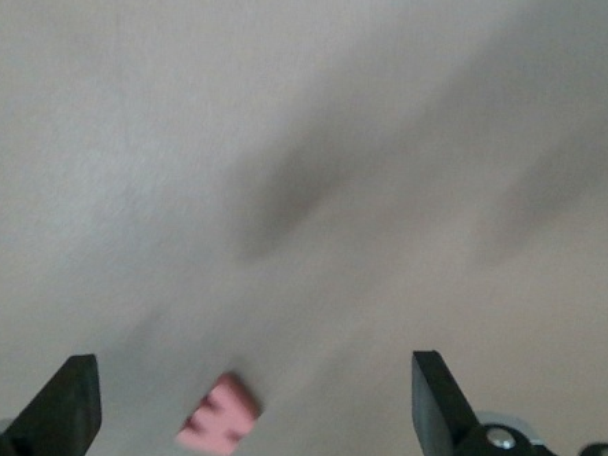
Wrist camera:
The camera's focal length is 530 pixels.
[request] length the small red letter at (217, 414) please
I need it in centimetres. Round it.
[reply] 4
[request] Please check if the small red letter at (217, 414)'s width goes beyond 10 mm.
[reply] Yes.
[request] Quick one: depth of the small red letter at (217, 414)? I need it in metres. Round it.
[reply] 0.22
